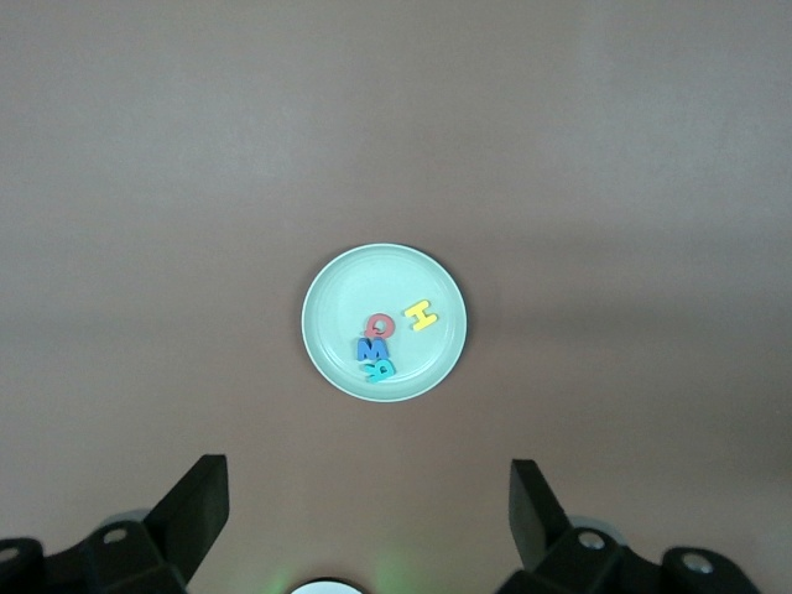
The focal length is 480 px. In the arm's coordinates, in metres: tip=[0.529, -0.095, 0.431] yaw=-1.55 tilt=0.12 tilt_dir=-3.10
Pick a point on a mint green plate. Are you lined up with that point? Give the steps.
Mint green plate: pixel (373, 279)
Spot straight below the gripper: (390, 280)
Offset right in the image ≈ -0.021 m
Offset up in the image ≈ 0.002 m
Image right, in the arm's axes = (cos(yaw), sin(yaw)) = (cos(-1.55), sin(-1.55)) = (0.021, -1.000)
Image up, in the arm's axes = (-sin(yaw), cos(yaw)) = (1.000, 0.021)
Move = offset right × image right + offset up × image up = -0.021 × (0.021, -1.000) + 0.002 × (1.000, 0.021) = (0.002, 0.021) m
Goal = tip + move = (0.529, -0.095) + (0.002, 0.021) = (0.531, -0.074) m
Distance to move = √(0.002² + 0.021²) = 0.021 m
Lined up (within 0.02 m)? 0.021 ≥ 0.02, so no
